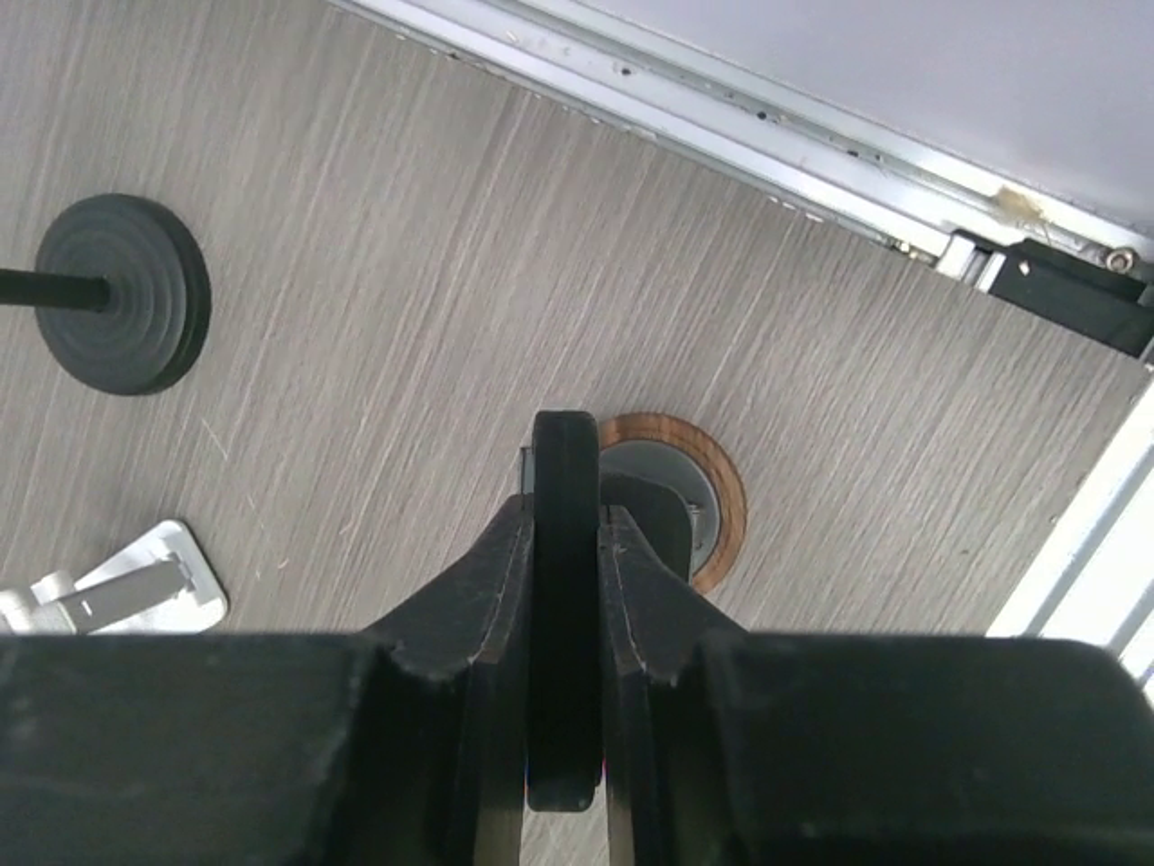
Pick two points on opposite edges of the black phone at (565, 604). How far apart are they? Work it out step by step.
Physical size ~ 6.8 cm
Edge pixels: (565, 412), (565, 810)
Size in pixels = 810 - 412 = 398 px
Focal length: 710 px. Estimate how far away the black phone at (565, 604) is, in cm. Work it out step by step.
Depth = focal length * physical size / size in pixels = 710 * 6.8 / 398 = 12.1 cm
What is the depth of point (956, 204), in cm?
32.5
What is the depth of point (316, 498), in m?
0.383
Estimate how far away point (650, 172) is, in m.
0.320
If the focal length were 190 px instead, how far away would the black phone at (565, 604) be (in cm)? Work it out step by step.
Depth = focal length * physical size / size in pixels = 190 * 6.8 / 398 = 3.2 cm
